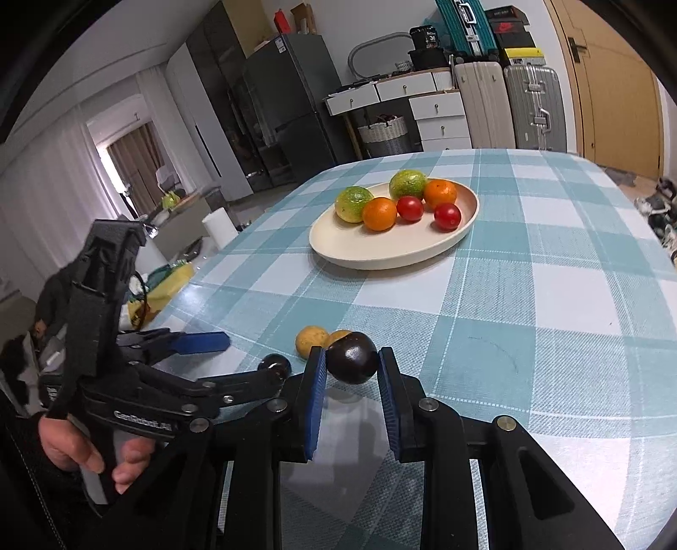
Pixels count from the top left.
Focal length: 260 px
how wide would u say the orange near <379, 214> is ~4.0 cm
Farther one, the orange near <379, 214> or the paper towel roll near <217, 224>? the paper towel roll
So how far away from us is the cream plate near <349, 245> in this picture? ~29.7 cm
